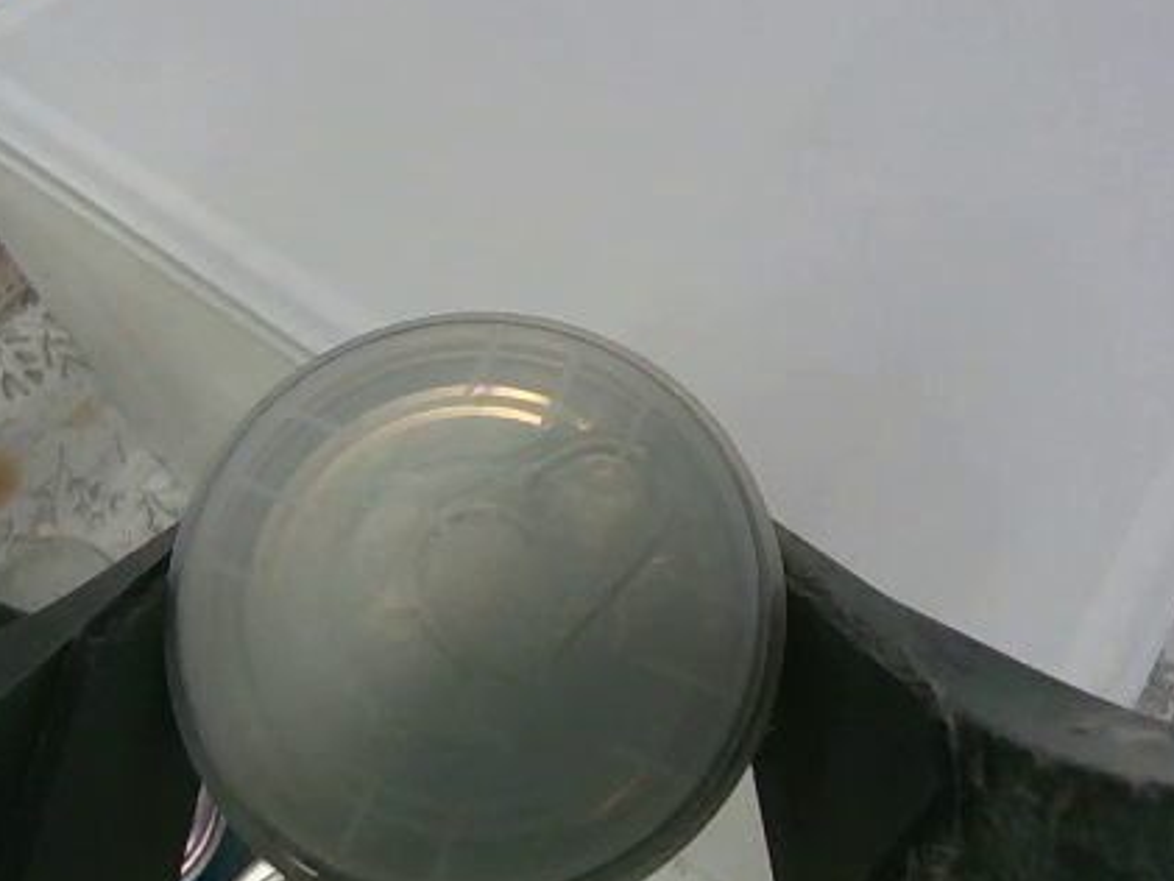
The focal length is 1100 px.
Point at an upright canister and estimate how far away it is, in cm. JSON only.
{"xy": [475, 609], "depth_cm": 10.8}
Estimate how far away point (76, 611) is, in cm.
10.2
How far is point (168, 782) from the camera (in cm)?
11.1
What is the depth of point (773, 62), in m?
0.351
